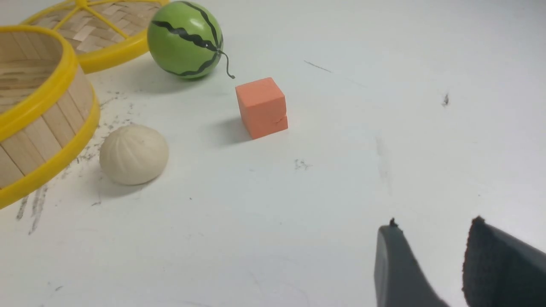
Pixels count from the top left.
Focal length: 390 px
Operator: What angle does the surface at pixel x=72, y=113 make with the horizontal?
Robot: 87°
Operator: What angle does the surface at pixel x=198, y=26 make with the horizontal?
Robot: 56°
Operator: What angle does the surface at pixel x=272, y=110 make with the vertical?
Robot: 1°
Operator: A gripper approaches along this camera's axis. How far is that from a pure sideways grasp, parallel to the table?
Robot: 42°
